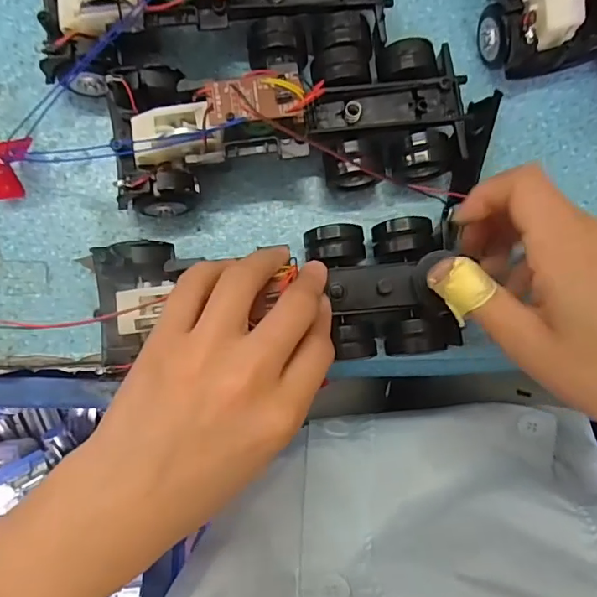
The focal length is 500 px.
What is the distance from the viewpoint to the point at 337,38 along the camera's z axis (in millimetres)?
273

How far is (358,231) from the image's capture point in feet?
0.876

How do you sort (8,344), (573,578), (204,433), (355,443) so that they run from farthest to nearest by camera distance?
(355,443) > (8,344) > (573,578) > (204,433)

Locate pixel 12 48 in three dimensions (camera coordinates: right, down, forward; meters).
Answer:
(-0.172, -0.151, 0.299)

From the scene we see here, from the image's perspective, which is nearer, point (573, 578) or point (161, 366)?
point (161, 366)

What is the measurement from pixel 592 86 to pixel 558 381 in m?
0.200

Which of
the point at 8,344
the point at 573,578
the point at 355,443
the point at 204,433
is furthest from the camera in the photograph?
the point at 355,443

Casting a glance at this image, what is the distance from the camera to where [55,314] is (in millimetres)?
281

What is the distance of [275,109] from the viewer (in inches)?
9.43

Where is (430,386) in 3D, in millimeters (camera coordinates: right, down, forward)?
(104, 70, 390)

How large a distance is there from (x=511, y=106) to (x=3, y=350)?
329mm

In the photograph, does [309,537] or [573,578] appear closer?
[573,578]

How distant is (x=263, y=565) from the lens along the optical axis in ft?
0.861

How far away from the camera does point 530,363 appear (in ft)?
0.702

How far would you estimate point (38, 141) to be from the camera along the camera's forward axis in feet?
0.955

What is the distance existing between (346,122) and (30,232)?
19.1 cm

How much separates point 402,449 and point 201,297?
20.9cm

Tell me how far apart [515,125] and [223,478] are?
0.848 feet

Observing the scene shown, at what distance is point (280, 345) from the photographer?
198 millimetres

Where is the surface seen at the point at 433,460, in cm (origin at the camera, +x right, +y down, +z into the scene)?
(9.4, 11.3, 34.5)

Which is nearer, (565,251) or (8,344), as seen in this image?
(565,251)

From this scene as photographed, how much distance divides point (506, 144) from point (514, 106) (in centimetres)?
2.5

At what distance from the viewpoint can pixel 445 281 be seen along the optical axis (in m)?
0.222
